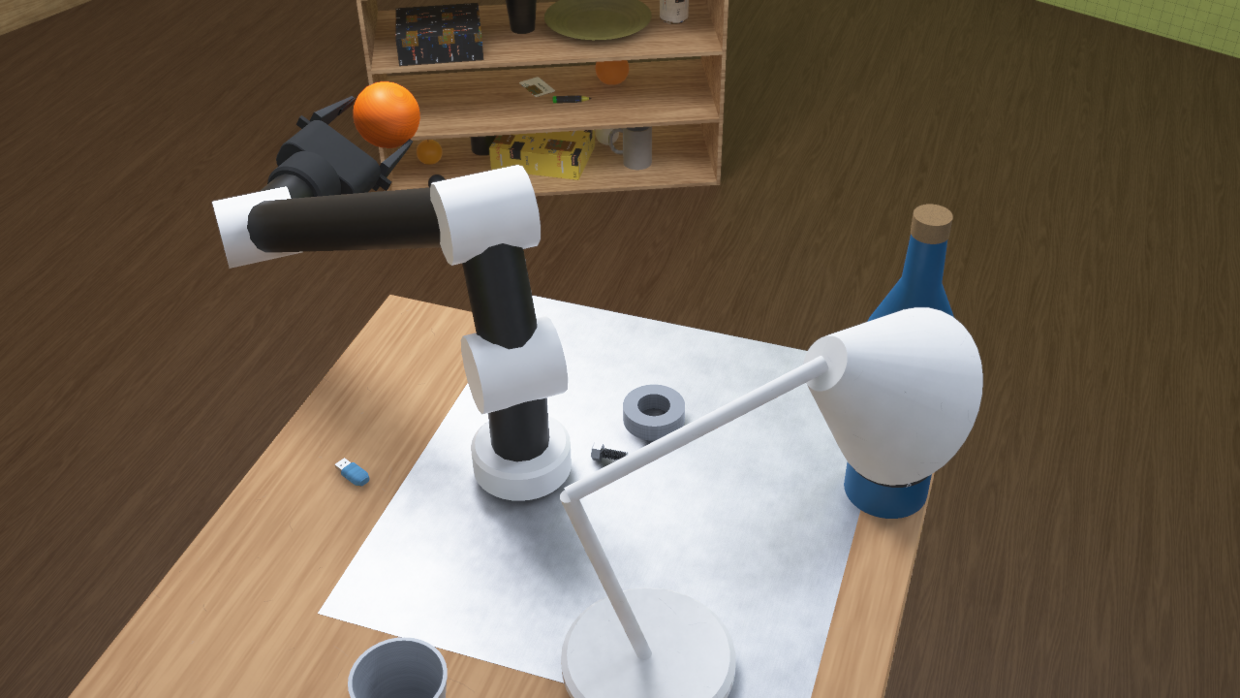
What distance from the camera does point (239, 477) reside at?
2.33m

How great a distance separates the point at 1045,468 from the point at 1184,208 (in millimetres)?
998

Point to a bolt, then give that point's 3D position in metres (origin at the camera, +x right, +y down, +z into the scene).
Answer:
(605, 453), at (-0.013, 0.098, 1.201)

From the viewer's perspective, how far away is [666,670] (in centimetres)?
100.4

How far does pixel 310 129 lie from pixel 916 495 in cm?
77.3

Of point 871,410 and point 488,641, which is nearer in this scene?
point 871,410

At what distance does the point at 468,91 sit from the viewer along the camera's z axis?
3070mm

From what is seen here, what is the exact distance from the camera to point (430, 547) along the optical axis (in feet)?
3.70

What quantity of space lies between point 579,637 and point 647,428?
253 millimetres

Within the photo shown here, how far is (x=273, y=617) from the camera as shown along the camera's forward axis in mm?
1071

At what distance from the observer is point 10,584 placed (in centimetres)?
214.6

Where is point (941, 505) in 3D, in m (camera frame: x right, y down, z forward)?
(0.568, 0.277, 2.260)

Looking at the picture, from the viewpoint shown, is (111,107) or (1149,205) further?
(111,107)

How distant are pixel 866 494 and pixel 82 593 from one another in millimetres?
1515

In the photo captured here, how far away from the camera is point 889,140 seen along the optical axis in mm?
3223

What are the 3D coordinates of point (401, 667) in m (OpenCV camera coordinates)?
(-0.166, 0.242, 0.971)

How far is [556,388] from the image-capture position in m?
1.11

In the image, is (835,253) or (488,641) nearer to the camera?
(488,641)
